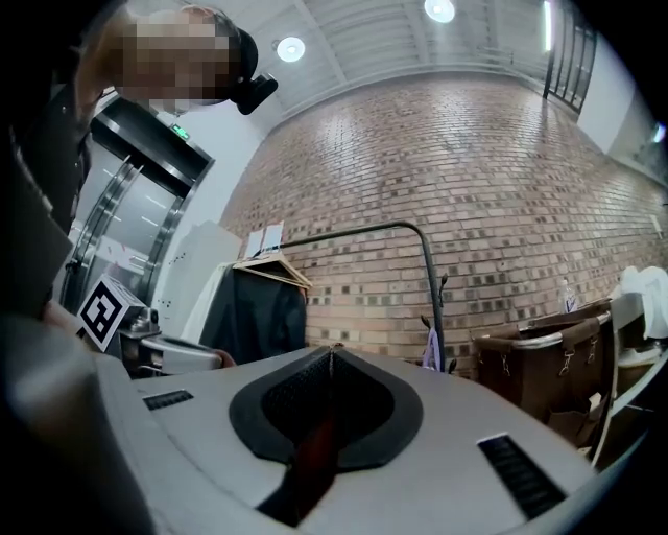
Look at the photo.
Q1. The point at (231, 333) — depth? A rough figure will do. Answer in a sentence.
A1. Seen from the camera, the point at (231, 333) lies at a depth of 582 mm.

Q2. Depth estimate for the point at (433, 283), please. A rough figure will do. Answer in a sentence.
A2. The estimated depth of the point at (433, 283) from the camera is 491 mm.

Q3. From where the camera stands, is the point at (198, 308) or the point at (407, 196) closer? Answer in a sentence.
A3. Between the point at (407, 196) and the point at (198, 308), the nearer to the camera turns out to be the point at (198, 308).

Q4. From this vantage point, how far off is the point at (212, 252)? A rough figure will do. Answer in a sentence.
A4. The estimated depth of the point at (212, 252) from the camera is 1192 mm.

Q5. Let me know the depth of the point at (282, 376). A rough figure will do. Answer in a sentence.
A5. The photo places the point at (282, 376) at a depth of 68 mm.

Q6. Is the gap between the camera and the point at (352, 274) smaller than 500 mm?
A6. No.

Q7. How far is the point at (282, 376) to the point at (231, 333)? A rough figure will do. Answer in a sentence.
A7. Measured in 3D, the distance from the point at (282, 376) to the point at (231, 333) is 706 mm.

